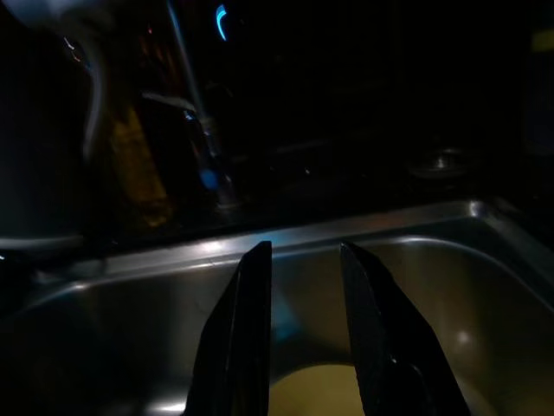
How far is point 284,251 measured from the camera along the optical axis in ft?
1.184

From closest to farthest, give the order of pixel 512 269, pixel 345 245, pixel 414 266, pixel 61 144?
1. pixel 345 245
2. pixel 512 269
3. pixel 414 266
4. pixel 61 144

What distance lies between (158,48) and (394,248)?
0.320 metres

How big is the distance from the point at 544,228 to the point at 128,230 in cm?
43.6

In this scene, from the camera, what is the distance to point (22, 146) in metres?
0.379

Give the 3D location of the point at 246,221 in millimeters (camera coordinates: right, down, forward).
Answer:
(-34, 22, 396)

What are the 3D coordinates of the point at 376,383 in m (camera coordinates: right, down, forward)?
(0.020, 0.036, 0.069)

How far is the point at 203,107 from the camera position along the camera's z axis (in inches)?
14.99

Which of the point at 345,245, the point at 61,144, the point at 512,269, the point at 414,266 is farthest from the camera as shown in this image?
the point at 61,144

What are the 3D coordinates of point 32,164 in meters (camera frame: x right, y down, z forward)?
(-0.271, -0.041, 0.388)

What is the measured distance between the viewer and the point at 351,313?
0.295ft

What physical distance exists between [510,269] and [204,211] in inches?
12.70

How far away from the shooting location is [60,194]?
0.412m

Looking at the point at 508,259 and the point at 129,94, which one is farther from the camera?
the point at 129,94

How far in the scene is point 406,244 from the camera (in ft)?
1.070

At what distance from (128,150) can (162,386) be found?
0.963 feet

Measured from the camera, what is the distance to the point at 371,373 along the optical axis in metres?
0.073

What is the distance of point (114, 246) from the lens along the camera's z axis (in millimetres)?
424

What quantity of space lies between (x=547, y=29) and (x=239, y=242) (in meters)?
0.361

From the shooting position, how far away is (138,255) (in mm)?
407

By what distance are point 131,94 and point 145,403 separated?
372mm

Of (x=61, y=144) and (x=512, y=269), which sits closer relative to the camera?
(x=512, y=269)
